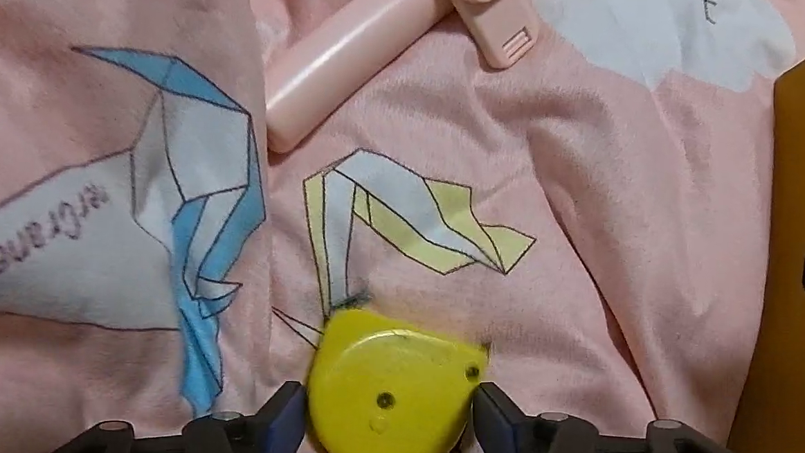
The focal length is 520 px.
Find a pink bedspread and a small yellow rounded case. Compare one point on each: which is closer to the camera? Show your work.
Pink bedspread: at (73, 233), depth: about 8.5 cm
Small yellow rounded case: at (389, 386), depth: about 15.4 cm
Comparison: 8.5 < 15.4
Closer: pink bedspread
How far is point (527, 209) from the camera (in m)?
0.190
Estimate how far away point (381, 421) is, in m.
0.153
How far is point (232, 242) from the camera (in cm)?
14.1
